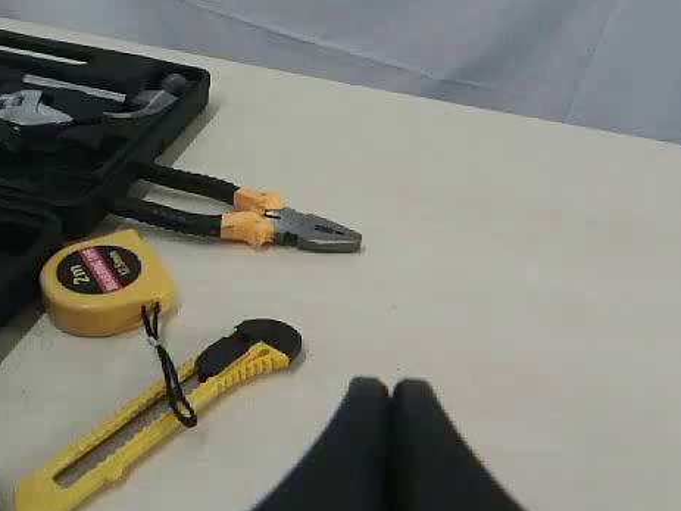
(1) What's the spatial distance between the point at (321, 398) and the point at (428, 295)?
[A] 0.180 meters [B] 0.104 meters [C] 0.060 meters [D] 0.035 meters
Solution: B
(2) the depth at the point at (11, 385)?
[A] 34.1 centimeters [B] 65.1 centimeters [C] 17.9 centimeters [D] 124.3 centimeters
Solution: A
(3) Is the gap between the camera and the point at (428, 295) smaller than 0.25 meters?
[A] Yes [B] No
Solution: B
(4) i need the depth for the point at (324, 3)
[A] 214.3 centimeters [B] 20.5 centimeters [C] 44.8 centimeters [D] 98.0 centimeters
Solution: D
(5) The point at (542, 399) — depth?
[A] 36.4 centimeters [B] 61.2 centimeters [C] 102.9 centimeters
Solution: A
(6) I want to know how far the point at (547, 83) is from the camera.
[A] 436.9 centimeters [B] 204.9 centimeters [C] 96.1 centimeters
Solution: C
